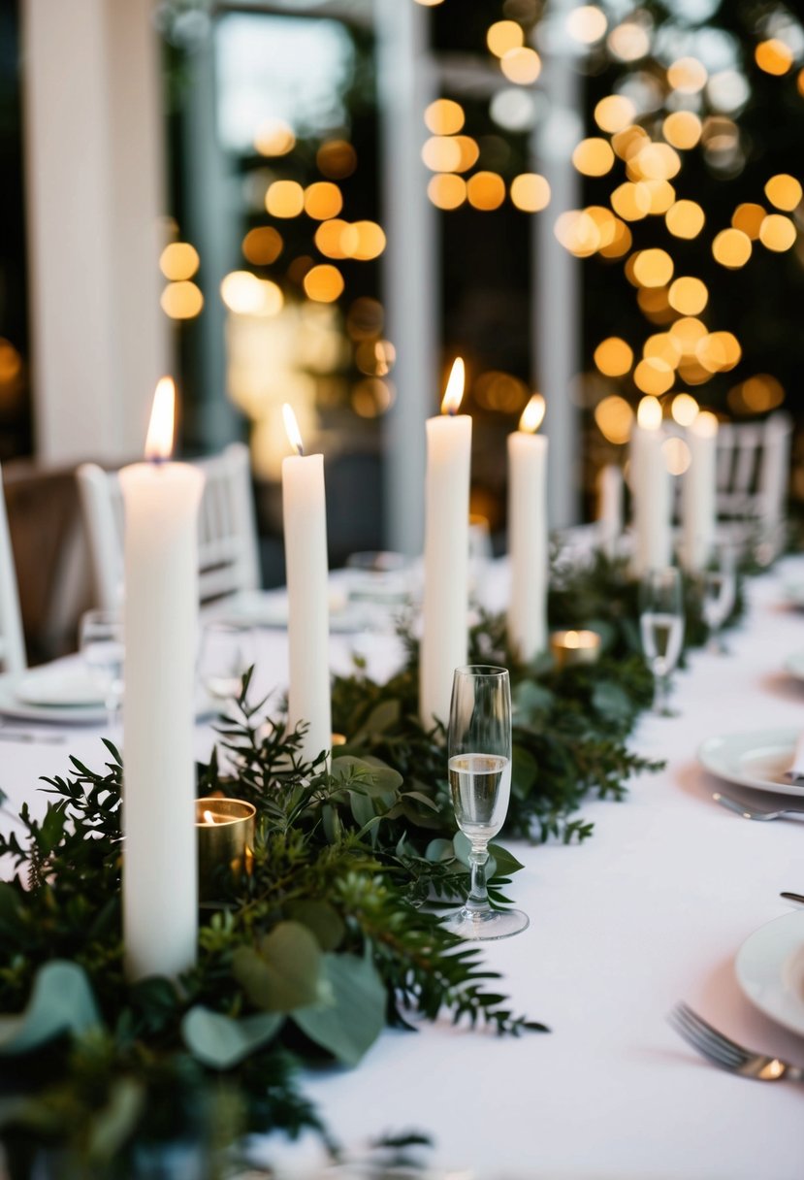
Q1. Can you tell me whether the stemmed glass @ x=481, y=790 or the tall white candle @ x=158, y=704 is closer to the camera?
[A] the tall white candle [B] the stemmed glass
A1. [A]

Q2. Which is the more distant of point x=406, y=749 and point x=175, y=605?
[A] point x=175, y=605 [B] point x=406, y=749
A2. [B]

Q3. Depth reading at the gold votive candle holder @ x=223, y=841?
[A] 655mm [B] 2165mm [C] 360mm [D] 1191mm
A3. [D]

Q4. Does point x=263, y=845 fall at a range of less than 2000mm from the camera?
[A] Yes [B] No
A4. [A]

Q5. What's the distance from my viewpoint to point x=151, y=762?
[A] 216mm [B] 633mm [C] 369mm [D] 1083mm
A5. [D]

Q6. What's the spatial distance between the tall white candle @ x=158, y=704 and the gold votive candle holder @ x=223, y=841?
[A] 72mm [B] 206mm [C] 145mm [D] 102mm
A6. [C]

